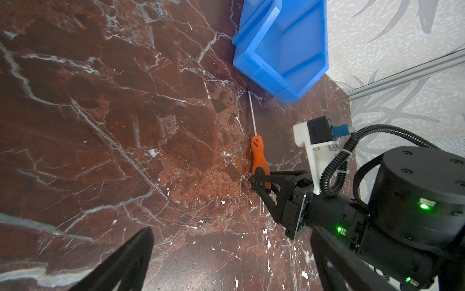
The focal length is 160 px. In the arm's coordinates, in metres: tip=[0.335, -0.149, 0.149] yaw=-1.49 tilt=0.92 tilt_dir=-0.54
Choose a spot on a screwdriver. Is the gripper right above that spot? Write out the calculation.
Screwdriver: at (260, 168)
Spot straight below the gripper: (161, 211)
Offset right in the image ~ 0.150 m
Offset up in the image ~ 0.056 m
Image right, in the arm's axes = (cos(yaw), sin(yaw)) = (cos(-1.49), sin(-1.49)) = (0.081, -0.997)
Image up, in the arm's axes = (-sin(yaw), cos(yaw)) = (0.997, 0.081)
Move = offset right * image right + offset up * image up = 0.150 * (0.081, -0.997) + 0.056 * (0.997, 0.081) = (0.068, -0.145) m
Target = tip + move = (0.335, -0.149) + (0.068, -0.145) = (0.403, -0.294) m
Length of the move = sqrt(0.068**2 + (-0.145)**2) = 0.160 m
Lined up (within 0.02 m)? 0.160 >= 0.02, so no
